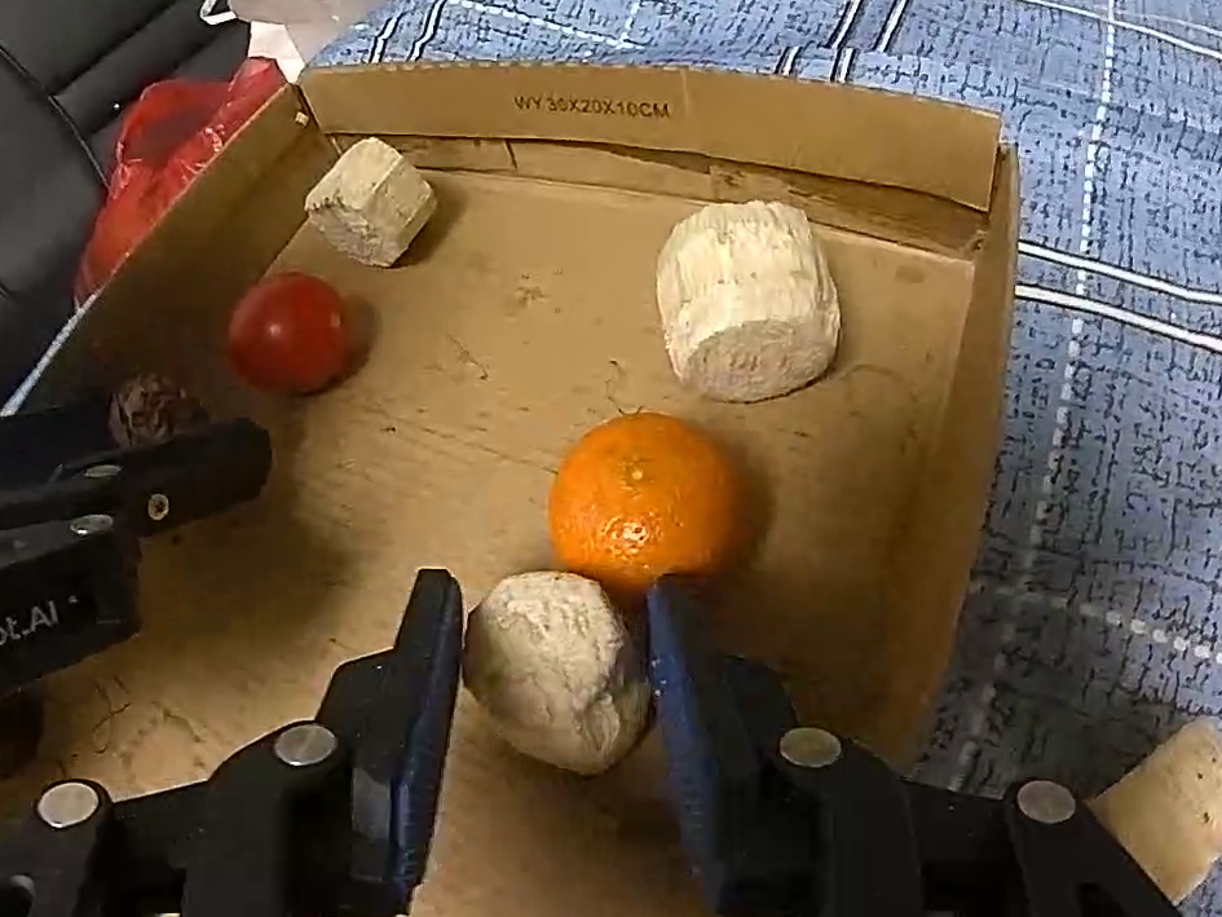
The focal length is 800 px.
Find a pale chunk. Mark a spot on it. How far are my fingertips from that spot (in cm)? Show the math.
Where the fingertips would meet: at (552, 607), depth ≈ 12.9 cm
Pale chunk: at (749, 304), depth ≈ 13.6 cm
Forward = object depth - fingertip depth = 13.6 - 12.9 = 0.7 cm
Right of the fingertips ≈ 3.5 cm
Down from the fingertips ≈ -5.1 cm
Distance = √(forward² + right² + down²) = √(0.7² + 3.5² + (-5.1)²) = 6.2 cm
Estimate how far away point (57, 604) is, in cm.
9.0
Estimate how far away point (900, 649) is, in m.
0.11
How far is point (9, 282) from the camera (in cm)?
77.9
